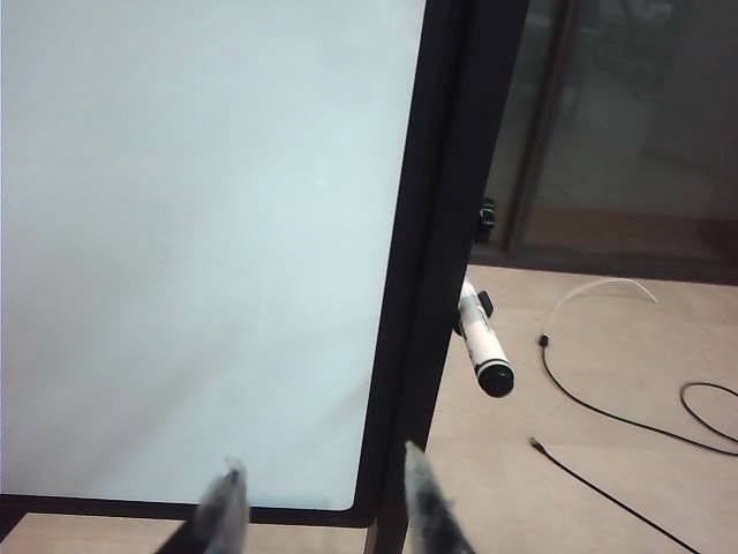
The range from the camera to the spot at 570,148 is 195.6 centimeters.
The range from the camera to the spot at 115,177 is 23.2 centimeters.
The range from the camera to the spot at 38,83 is 21.2 centimeters.
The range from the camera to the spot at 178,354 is 28.0 centimeters.
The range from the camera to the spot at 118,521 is 100.3 centimeters.
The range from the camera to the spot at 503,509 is 115.2 centimeters.
